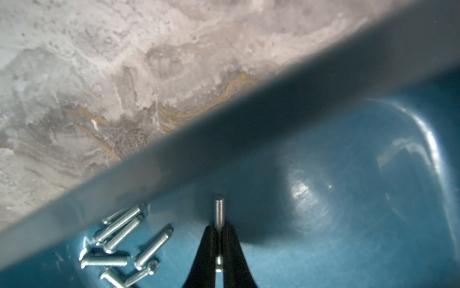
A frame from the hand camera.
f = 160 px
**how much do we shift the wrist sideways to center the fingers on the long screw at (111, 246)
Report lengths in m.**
0.07 m left, approximately.

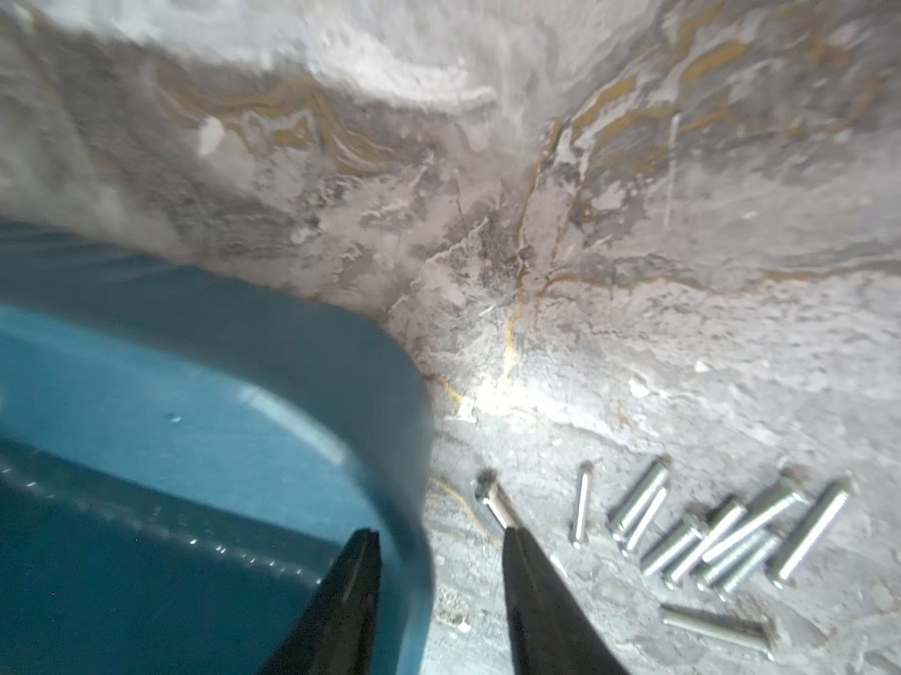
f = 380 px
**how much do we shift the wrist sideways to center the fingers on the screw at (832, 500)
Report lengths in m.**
0.13 m right, approximately.

